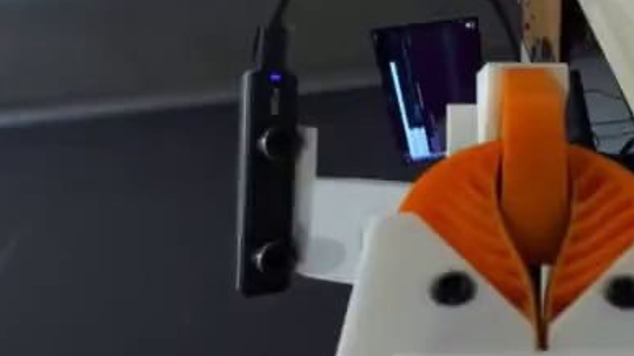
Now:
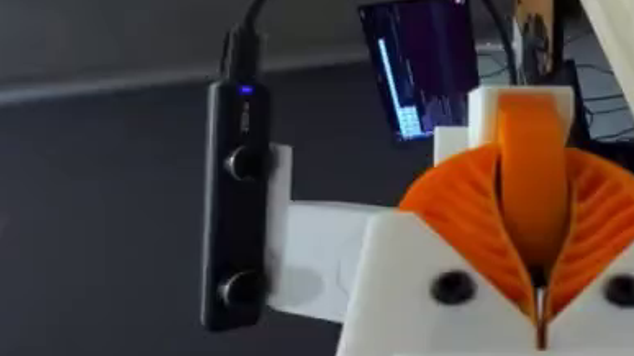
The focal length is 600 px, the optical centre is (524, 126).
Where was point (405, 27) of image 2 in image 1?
[416, 51]
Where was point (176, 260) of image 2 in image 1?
[186, 281]
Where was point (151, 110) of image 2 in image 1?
[166, 134]
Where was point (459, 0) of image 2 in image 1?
[469, 25]
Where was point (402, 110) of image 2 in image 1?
[411, 132]
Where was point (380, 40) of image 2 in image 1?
[392, 63]
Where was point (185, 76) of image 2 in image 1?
[200, 101]
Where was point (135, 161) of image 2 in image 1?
[149, 184]
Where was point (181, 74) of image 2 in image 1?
[196, 100]
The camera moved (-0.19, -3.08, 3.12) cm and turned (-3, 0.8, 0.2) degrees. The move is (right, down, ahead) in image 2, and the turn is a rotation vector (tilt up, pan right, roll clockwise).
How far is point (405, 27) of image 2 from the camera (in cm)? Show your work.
Same point in image 1: (416, 51)
Lens distortion: small
Without the rotation = (416, 51) rotated by (3, -0.8, -0.2) degrees = (406, 19)
Disparity in y = 19 - 27 = -8 px, too small to triangulate
Depth by eye ≈ 208.7 cm
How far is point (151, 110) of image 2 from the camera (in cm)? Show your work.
Same point in image 1: (166, 134)
Lens distortion: small
Without the rotation = (166, 134) rotated by (3, -0.8, -0.2) degrees = (154, 104)
Disparity in y = 104 - 110 = -6 px, too small to triangulate
Depth by eye ≈ 326.5 cm
